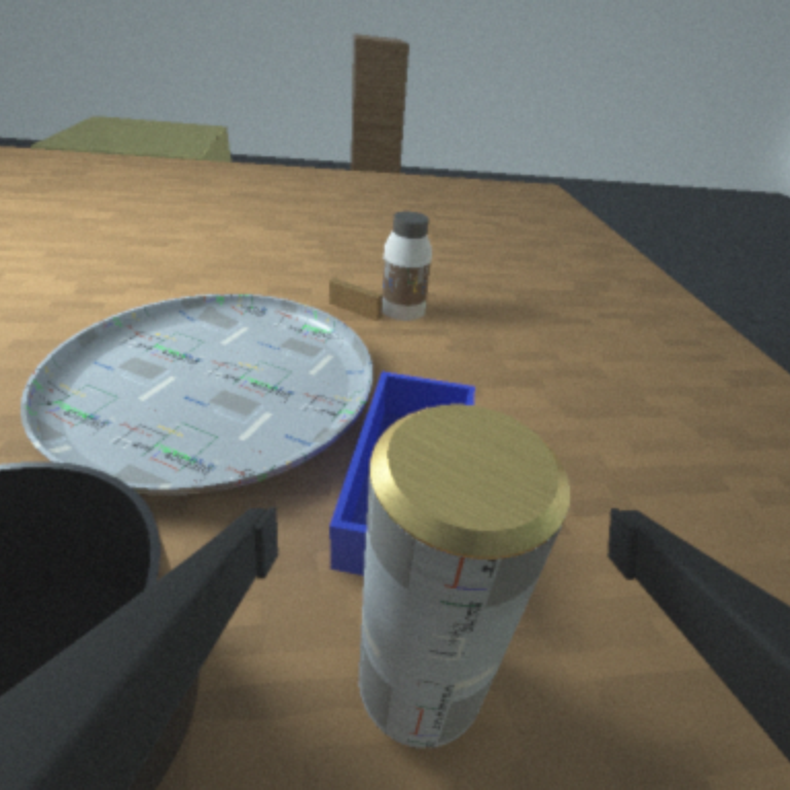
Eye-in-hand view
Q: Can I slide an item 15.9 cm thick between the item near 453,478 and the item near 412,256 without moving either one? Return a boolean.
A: True
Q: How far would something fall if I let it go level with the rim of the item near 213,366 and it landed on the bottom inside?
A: 1.5 cm
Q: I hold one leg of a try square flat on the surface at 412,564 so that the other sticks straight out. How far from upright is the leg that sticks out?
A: 90 degrees
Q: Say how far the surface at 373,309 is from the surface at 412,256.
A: 6.0 cm
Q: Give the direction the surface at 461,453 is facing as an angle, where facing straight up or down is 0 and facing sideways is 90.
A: 0 degrees
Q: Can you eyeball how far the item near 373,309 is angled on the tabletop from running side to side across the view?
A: 31 degrees
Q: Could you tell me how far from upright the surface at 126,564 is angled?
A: 1 degree
